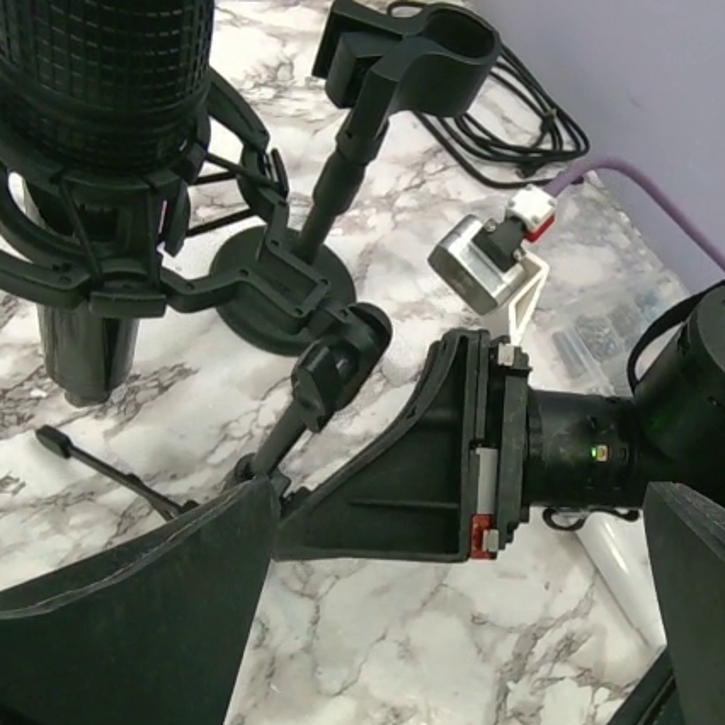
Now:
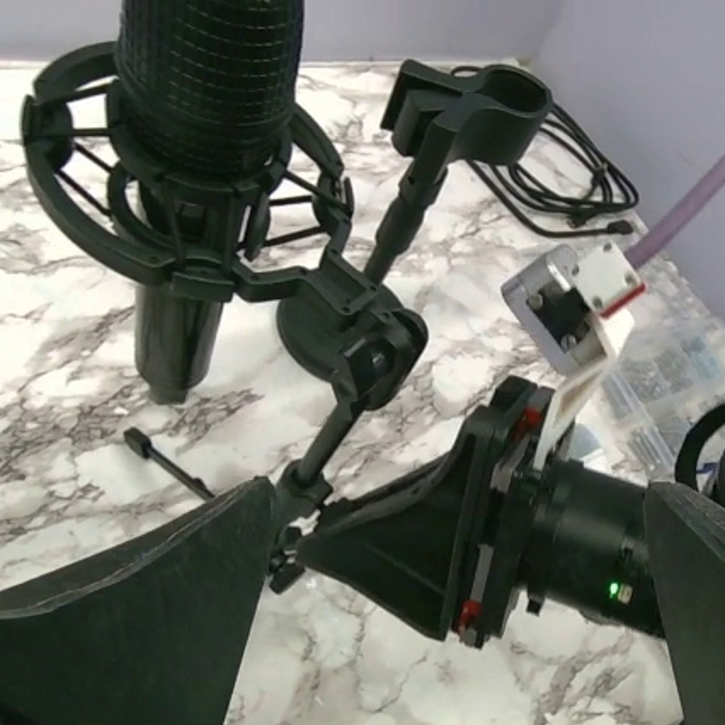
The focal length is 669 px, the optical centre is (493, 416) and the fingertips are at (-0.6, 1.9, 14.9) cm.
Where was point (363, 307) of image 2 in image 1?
[317, 305]
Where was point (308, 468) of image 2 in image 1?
[263, 463]
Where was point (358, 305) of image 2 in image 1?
[311, 304]
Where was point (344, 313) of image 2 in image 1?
[297, 316]
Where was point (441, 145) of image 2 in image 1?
[381, 96]
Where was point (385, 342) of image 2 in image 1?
[346, 344]
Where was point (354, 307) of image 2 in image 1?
[307, 307]
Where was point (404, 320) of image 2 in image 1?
[364, 316]
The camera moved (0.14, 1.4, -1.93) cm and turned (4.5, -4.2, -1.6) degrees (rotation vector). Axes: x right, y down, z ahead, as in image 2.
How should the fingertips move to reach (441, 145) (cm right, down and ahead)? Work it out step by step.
In image 1: (381, 96)
Lens distortion: small, but the point shifts too little to triangulate reliably
Estimated depth ≈ 35.4 cm
Right of the camera = (x - centre x) · depth / focal length = (441 - 493) · 35.4 / 669 = -2.8 cm
Down from the camera = (y - centre y) · depth / focal length = (145 - 416) · 35.4 / 669 = -14.3 cm
Offset = (right, down, depth) - fingertips = (-2.8, -14.3, 35.4) - (-0.6, 1.9, 14.9) = (-2.2, -16.2, 20.5) cm
Would the fingertips close on that exact spot? no
